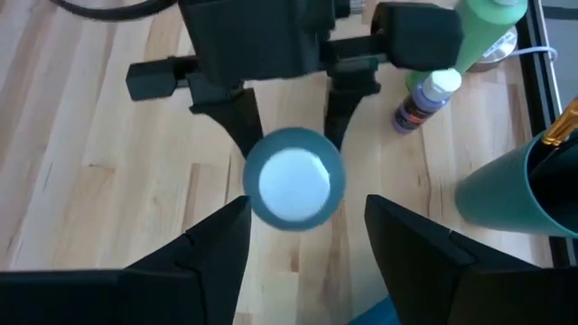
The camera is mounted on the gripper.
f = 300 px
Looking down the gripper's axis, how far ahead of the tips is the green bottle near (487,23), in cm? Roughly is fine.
17 cm

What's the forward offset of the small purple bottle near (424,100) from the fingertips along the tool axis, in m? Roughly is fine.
0.19 m

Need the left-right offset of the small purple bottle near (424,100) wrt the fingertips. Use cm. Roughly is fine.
12 cm right

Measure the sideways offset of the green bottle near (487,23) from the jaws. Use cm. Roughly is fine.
15 cm right

